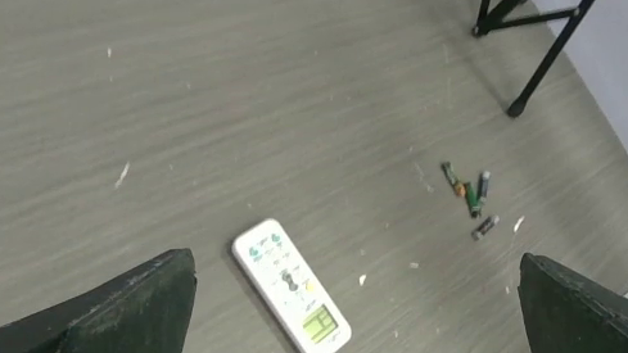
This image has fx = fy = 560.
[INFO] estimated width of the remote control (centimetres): 5
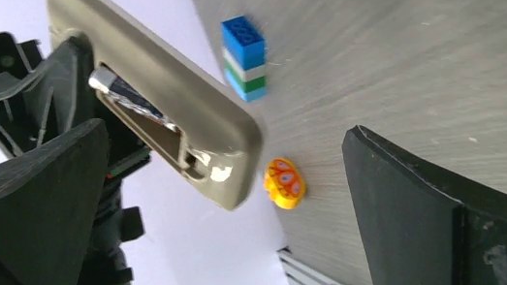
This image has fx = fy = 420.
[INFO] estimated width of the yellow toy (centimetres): 5
